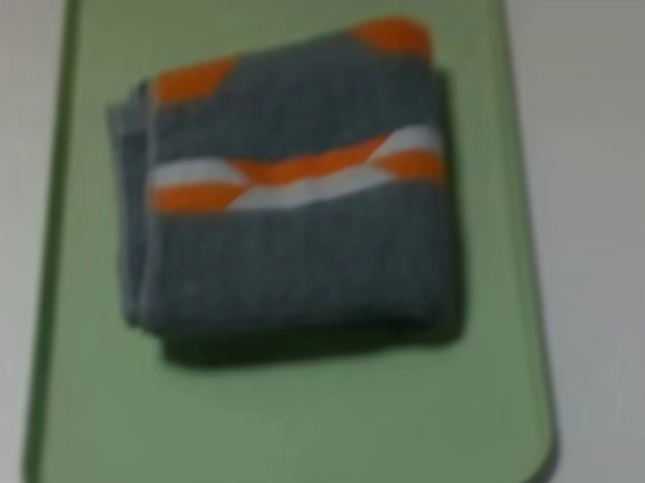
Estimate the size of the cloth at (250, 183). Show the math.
Real size ≈ 17.3 cm
Edge pixels: (118, 193), (444, 170)
Size in pixels = √((444 − 118)² + (193 − 170)²) = 327 px
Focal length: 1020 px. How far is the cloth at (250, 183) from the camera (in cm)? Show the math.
Depth = focal length × real size ÷ size in pixels = 1020 × 17.3 ÷ 327 = 54.0 cm
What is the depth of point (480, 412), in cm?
50.9
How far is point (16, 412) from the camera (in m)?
0.537
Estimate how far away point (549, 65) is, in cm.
59.3
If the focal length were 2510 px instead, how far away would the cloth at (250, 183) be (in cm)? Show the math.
Depth = focal length × real size ÷ size in pixels = 2510 × 17.3 ÷ 327 = 132.8 cm
